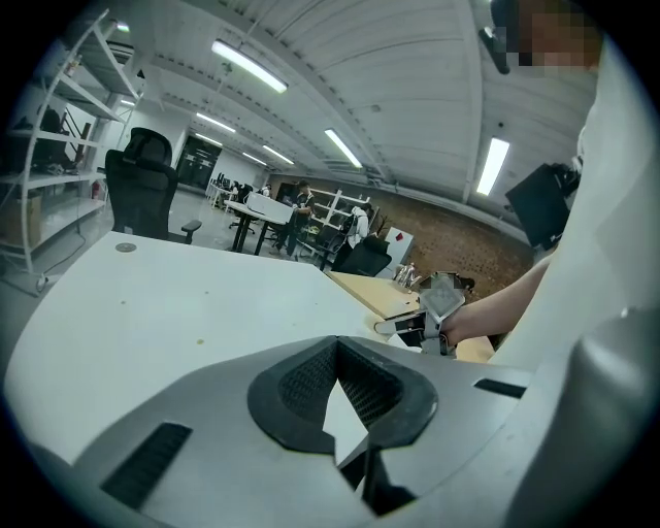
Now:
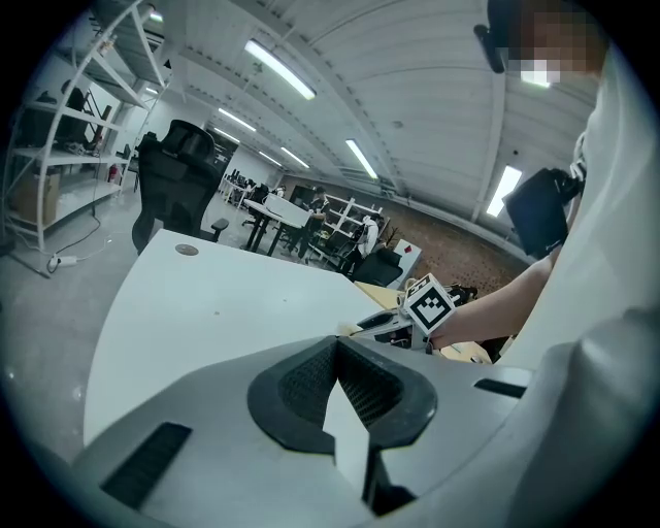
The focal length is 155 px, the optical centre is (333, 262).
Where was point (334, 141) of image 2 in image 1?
[315, 134]
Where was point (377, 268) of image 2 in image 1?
[366, 258]
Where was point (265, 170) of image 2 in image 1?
[251, 171]
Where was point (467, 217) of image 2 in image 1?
[458, 198]
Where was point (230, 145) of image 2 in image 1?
[213, 150]
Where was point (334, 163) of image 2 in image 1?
[318, 156]
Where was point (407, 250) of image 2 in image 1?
[399, 237]
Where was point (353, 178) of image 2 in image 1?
[338, 170]
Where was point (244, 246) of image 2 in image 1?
[230, 248]
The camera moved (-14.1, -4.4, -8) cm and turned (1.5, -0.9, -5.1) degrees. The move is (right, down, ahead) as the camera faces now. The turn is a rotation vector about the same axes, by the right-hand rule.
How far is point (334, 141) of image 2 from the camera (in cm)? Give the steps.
Same point in image 1: (315, 134)
Lens distortion: too large to triangulate
Depth ≈ 329.2 cm
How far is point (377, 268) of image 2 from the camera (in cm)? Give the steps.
Same point in image 1: (366, 258)
Lens distortion: small
Corrected for the turn = (366, 258) rotated by (-1.5, 0.9, 5.1) degrees = (369, 265)
Disparity in x = 369 − 377 = -8 px, too small to triangulate
Depth ≈ 183.7 cm
